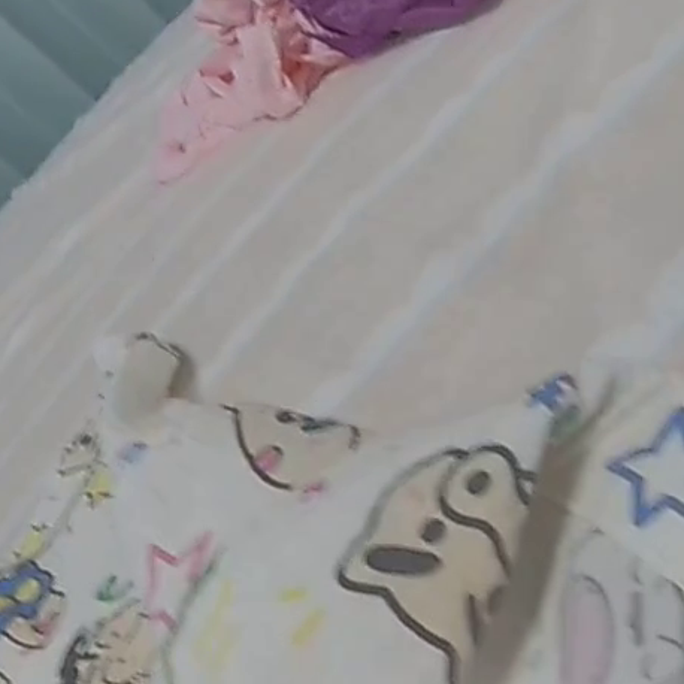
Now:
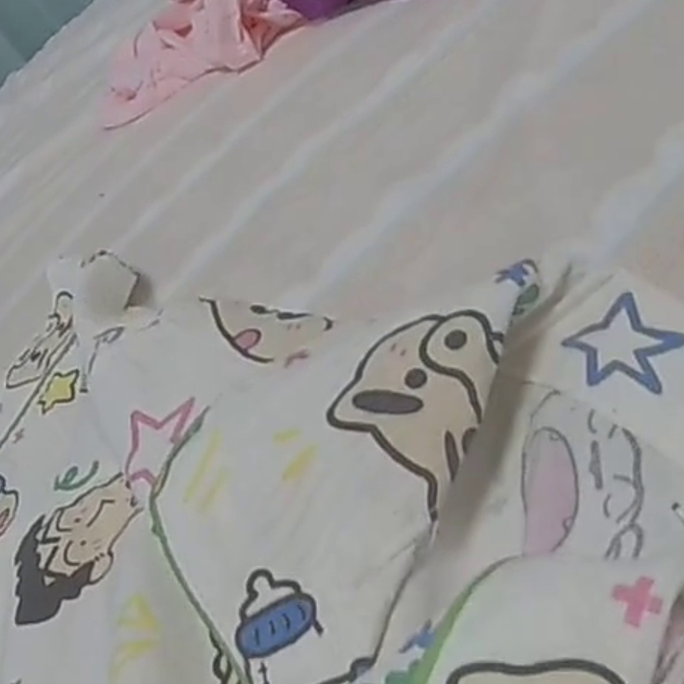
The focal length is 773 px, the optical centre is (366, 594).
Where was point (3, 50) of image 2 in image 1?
[71, 91]
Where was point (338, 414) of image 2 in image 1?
[348, 572]
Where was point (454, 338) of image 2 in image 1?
[477, 479]
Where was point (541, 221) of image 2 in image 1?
[590, 301]
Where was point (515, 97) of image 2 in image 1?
[562, 146]
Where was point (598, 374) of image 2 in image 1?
[645, 510]
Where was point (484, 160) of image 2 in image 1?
[528, 225]
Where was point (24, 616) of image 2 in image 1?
out of view
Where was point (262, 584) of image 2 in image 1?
out of view
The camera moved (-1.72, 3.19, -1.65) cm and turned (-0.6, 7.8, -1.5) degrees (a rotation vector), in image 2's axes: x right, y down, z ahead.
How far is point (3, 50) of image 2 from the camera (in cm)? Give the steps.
Match in image 1: (71, 91)
Lens distortion: too large to triangulate
Depth ≈ 117.2 cm
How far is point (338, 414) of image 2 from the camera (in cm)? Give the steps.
Match in image 1: (348, 572)
Lens distortion: small
With the camera's turn undone = (348, 572) rotated by (0.6, -7.8, 1.5) degrees = (242, 562)
Disparity in y = 562 − 414 = 148 px
Pixels from centre = 562 − 594 = -32 px
Depth = (focal length × move down − pixels from centre × move ahead) / disparity = (773 × 3.19 − (-32) × (-1.65)) / 148 = (2465.87 − 52.8) / 148 = 2413.07 / 148 = 16.3 cm
